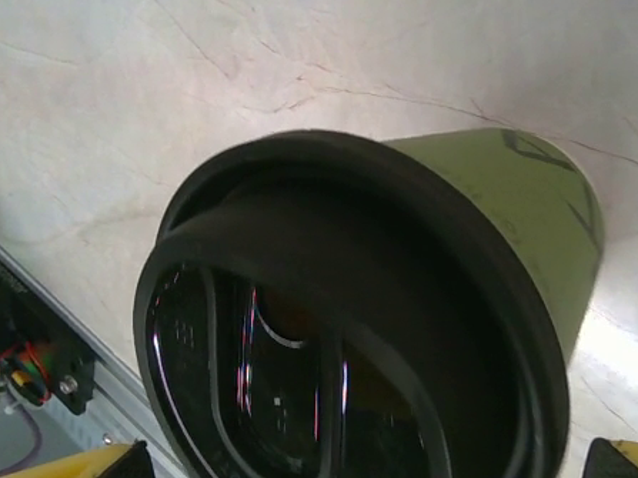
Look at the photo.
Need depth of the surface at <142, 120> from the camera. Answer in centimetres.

About 29 cm.

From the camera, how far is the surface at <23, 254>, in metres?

About 0.42 m.

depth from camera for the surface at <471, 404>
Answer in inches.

About 3 in.

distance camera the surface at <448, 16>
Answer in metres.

About 0.18 m.

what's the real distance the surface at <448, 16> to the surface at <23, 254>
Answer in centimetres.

About 36 cm.

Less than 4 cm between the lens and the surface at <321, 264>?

No.

